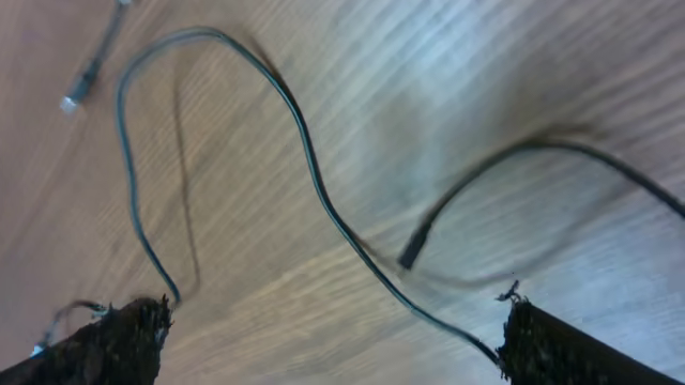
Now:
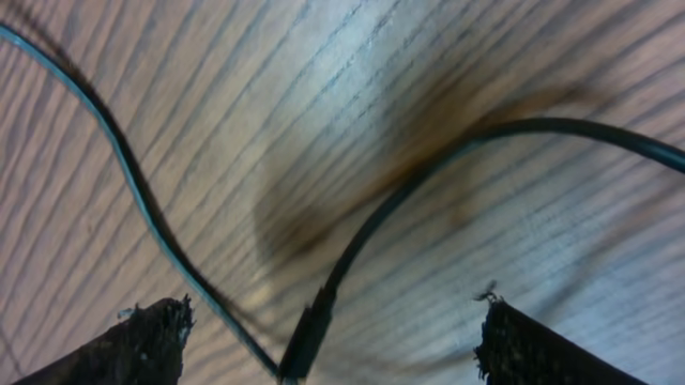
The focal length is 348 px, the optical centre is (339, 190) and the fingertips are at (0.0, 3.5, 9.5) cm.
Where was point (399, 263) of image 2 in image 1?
[465, 216]
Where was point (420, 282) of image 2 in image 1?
[475, 229]
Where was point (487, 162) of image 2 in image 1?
[527, 161]
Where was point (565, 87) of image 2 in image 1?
[578, 125]
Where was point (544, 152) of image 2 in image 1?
[561, 159]
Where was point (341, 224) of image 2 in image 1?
[434, 189]
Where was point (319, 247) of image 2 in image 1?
[416, 204]
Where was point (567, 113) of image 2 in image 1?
[578, 140]
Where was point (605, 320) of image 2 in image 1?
[587, 262]
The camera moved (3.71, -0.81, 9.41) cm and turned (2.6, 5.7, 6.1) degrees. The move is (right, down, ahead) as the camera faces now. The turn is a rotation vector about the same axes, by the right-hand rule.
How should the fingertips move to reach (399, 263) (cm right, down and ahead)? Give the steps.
Match in image 1: (465, 216)
Lens distortion: small
With the camera's turn undone = (465, 216) rotated by (-2.6, -5.7, -6.1) degrees = (430, 219)
Disparity in y = 219 - 263 = -44 px
Pixels from centre = 219 - 190 = 29 px
Depth = (focal length · move down - pixels from centre · move ahead) / disparity = (348 · (-0.81) - 29 · 9.41) / (-44) = (-281.88 - 272.89) / (-44) = -554.77 / (-44) = 12.6 cm
Right of the camera = (x - centre x) · depth / focal length = (399 - 339) · 12.6 / 348 = 2.2 cm
Down from the camera = (y - centre y) · depth / focal length = (263 - 190) · 12.6 / 348 = 2.6 cm
Offset = (right, down, depth) - fingertips = (2.2, 2.6, 12.6) - (0.0, 3.5, 9.5) = (2.2, -0.9, 3.1) cm
Would closing now pinch that exact spot? no
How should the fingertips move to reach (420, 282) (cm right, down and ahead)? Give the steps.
Match in image 1: (475, 229)
Lens distortion: small
With the camera's turn undone = (475, 229) rotated by (-2.6, -5.7, -6.1) degrees = (441, 231)
Disparity in y = 231 - 282 = -51 px
Pixels from centre = 231 - 190 = 41 px
Depth = (focal length · move down - pixels from centre · move ahead) / disparity = (348 · (-0.81) - 41 · 9.41) / (-51) = (-281.88 - 385.81) / (-51) = -667.69 / (-51) = 13.1 cm
Right of the camera = (x - centre x) · depth / focal length = (420 - 339) · 13.1 / 348 = 3.0 cm
Down from the camera = (y - centre y) · depth / focal length = (282 - 190) · 13.1 / 348 = 3.5 cm
Offset = (right, down, depth) - fingertips = (3.0, 3.5, 13.1) - (0.0, 3.5, 9.5) = (3.0, 0.0, 3.6) cm
Would closing now pinch that exact spot? no
